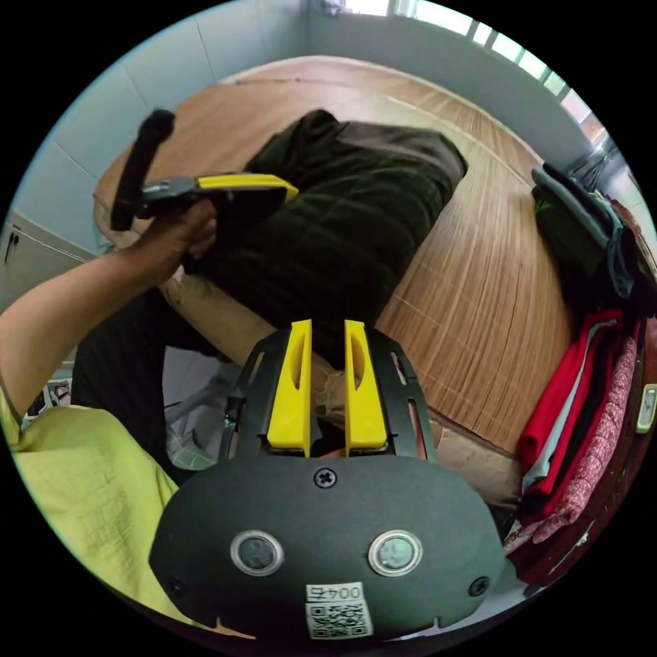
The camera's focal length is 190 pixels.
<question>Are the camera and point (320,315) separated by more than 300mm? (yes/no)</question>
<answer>No</answer>
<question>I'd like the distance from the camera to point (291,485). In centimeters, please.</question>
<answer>4.3cm</answer>
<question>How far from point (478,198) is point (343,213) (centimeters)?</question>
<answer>35.8cm</answer>
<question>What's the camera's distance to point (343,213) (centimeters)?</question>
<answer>16.1cm</answer>
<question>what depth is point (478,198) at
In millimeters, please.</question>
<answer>263mm</answer>
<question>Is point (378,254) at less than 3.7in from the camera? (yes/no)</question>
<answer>No</answer>
